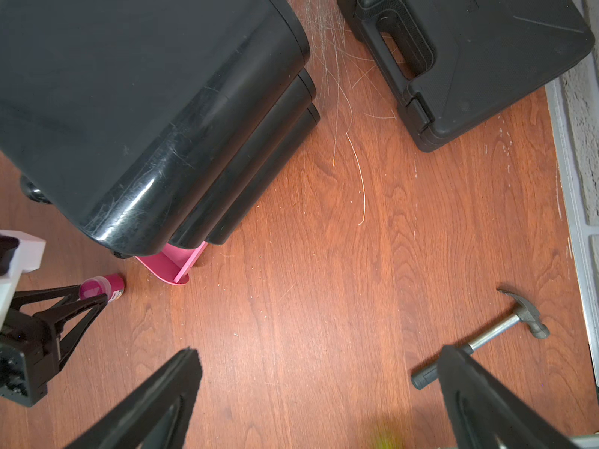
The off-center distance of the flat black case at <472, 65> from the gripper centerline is 15.2 centimetres right.
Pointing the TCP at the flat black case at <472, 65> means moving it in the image up.
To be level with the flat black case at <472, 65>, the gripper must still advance 23.6 centimetres.
